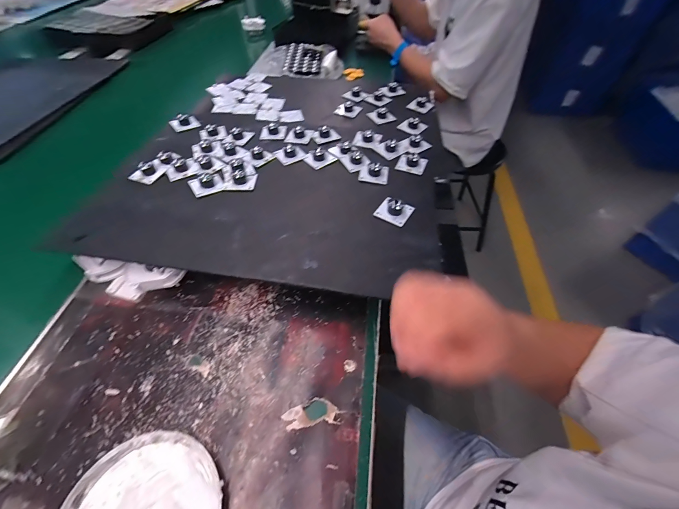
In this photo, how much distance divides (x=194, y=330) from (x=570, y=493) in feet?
1.198

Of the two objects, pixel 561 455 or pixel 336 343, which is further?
pixel 336 343

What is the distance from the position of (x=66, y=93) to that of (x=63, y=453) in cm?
82.5

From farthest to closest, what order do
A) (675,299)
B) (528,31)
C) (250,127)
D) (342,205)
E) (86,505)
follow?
(675,299) > (528,31) > (250,127) > (342,205) > (86,505)

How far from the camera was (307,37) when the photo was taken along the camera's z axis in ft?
3.017

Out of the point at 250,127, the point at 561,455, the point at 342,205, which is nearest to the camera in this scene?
the point at 561,455

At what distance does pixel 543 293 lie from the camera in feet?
5.122

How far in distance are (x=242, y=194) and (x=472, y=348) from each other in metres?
0.350

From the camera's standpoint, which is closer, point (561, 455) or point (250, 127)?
point (561, 455)

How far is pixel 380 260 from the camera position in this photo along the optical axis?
1.184 feet

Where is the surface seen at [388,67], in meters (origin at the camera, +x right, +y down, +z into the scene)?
(0.137, -0.527, 0.849)

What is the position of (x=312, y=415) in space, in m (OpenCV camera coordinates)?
(-0.027, 0.161, 0.300)

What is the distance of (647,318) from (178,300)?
136.6 centimetres

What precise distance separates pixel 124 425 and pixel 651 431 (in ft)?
1.382

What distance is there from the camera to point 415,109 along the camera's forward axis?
0.635 metres

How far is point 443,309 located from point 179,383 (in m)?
0.283

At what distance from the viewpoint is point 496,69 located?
78.9 centimetres

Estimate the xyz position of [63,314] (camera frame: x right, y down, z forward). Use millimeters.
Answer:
(-335, 73, 366)

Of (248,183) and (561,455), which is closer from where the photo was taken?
(561,455)

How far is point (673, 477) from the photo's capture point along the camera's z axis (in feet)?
0.537

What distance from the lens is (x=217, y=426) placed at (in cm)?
29.4

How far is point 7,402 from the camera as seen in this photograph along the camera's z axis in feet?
0.999

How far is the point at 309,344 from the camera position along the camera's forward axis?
0.345 m
